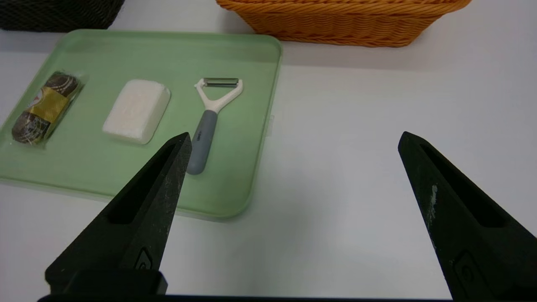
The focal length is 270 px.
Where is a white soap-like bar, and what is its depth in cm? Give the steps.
Pixel: (140, 104)
Endpoints: (123, 139), (151, 81)
Size in the image = √((151 − 123)² + (139 − 81)²) = 64 px
Actual size ≈ 8.4 cm
Distance = focal length × actual size ÷ size in the image = 270 × 8.4 ÷ 64 = 35.4 cm
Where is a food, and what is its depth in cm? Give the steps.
Pixel: (38, 120)
Endpoints: (22, 142), (70, 75)
Size in the image = √((70 − 22)² + (142 − 75)²) = 82 px
Actual size ≈ 11.1 cm
Distance = focal length × actual size ÷ size in the image = 270 × 11.1 ÷ 82 = 36.5 cm
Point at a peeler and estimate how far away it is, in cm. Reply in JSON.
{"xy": [202, 137], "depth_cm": 32.1}
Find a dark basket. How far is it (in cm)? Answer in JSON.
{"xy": [60, 16], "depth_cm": 42.4}
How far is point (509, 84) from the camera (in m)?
0.323
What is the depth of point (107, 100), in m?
0.390
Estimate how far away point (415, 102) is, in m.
0.328
